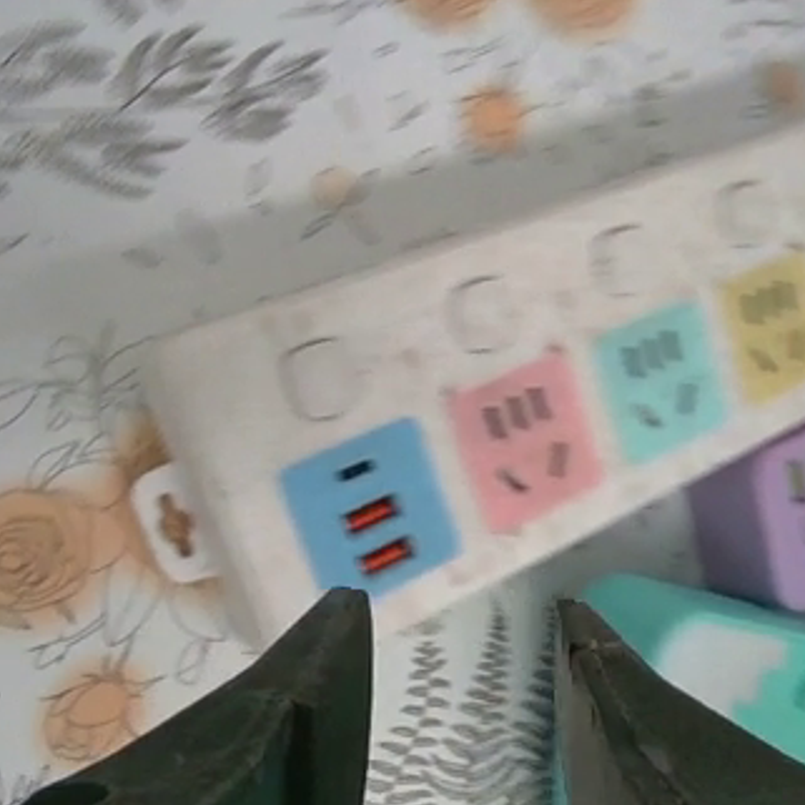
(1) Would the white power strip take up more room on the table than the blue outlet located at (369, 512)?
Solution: yes
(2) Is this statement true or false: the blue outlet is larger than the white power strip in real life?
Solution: false
